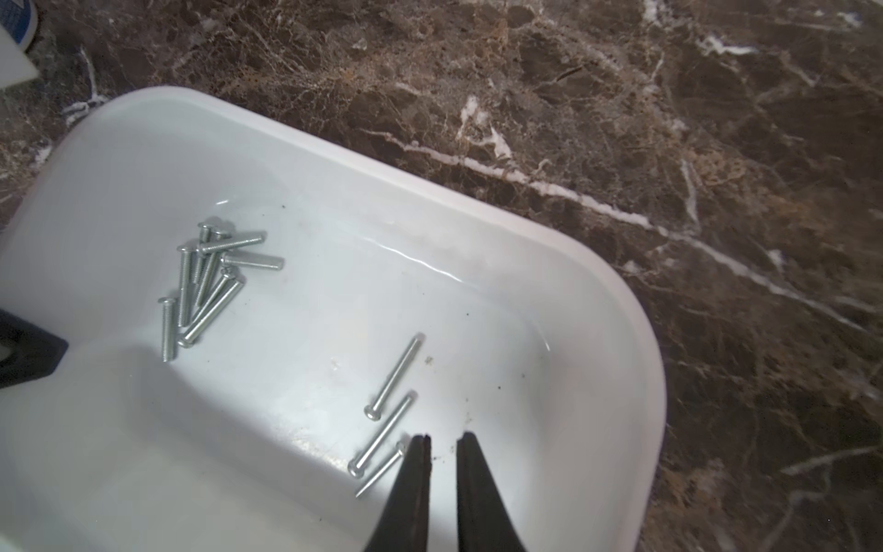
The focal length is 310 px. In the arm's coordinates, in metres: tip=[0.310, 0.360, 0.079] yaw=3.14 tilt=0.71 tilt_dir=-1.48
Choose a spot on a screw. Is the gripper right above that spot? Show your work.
Screw: at (372, 411)
Where the gripper would land: (450, 416)
Offset right in the picture ≈ -0.040 m
Offset up in the picture ≈ 0.002 m
Picture right, in the arm's axes = (cos(yaw), sin(yaw)) = (cos(3.14), sin(3.14)) = (-1.000, 0.002)
Picture up, in the arm's axes = (-sin(yaw), cos(yaw)) = (-0.002, -1.000)
Move = offset right × picture right + offset up × picture up = -0.040 × (-1.000, 0.002) + 0.002 × (-0.002, -1.000) = (0.040, -0.002) m
Target = tip + move = (0.310, 0.360) + (0.040, -0.002) = (0.350, 0.358) m
Length of the move = √(0.040² + (-0.002)²) = 0.040 m
Lined up (within 0.02 m)? 0.040 ≥ 0.02, so no
